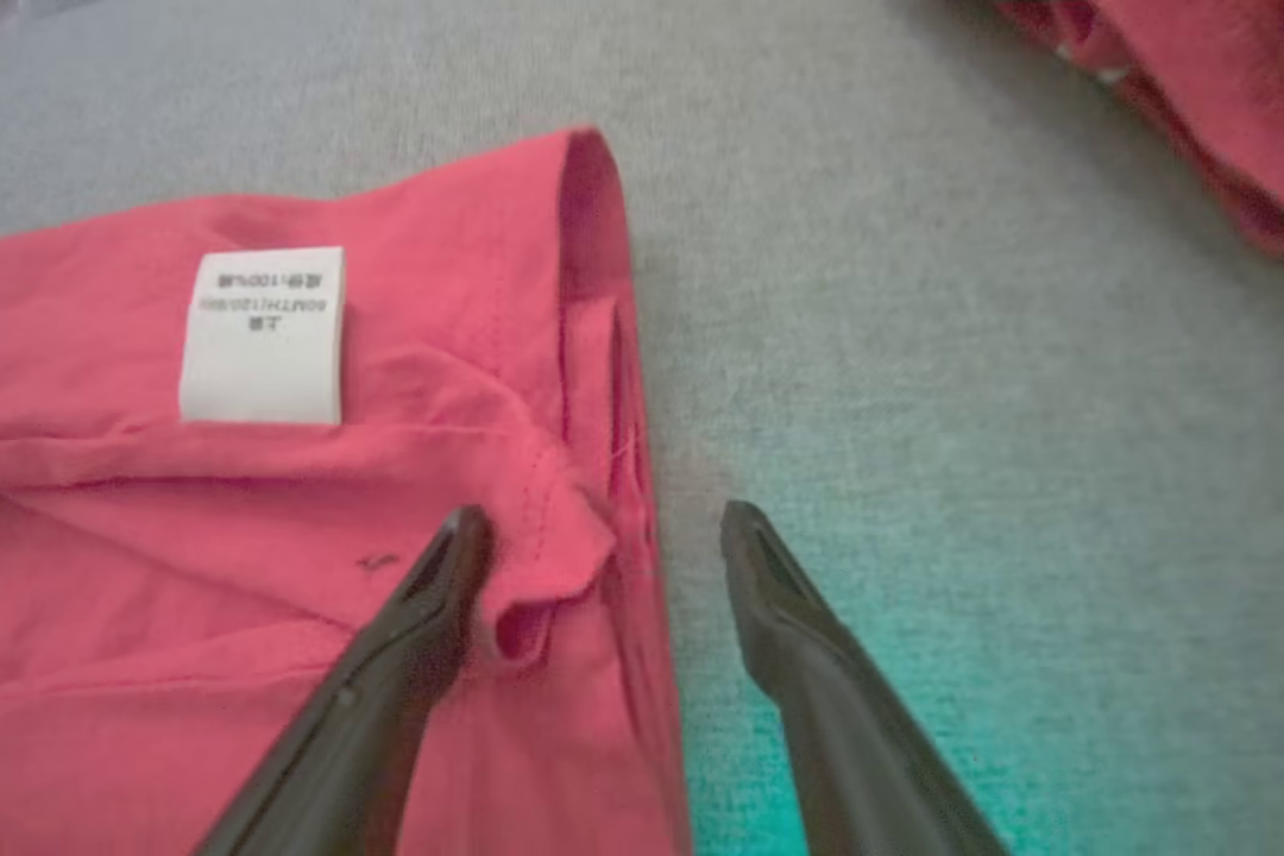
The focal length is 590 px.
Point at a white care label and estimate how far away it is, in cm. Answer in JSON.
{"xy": [263, 337], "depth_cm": 10.0}
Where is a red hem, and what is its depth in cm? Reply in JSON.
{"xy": [593, 558], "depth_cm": 8.8}
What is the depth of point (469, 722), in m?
0.091
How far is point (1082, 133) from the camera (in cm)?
12.9
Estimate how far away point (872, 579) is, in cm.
9.8
